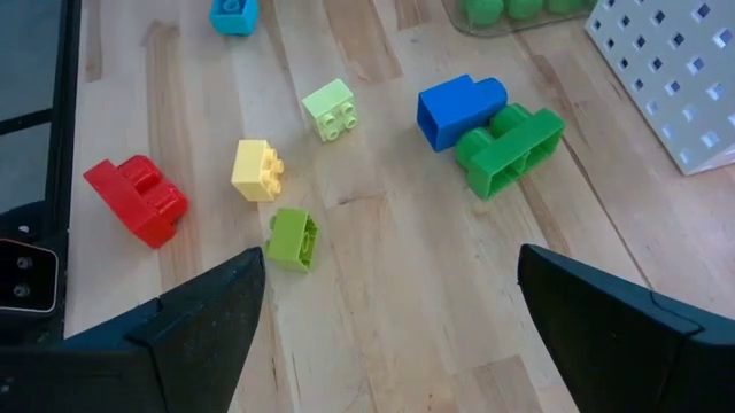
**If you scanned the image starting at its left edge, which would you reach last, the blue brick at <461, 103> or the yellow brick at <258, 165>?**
the blue brick

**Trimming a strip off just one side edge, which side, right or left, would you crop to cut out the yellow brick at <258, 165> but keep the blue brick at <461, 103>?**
left

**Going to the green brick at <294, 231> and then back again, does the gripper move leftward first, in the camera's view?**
yes

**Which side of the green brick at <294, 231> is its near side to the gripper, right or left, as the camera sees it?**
right

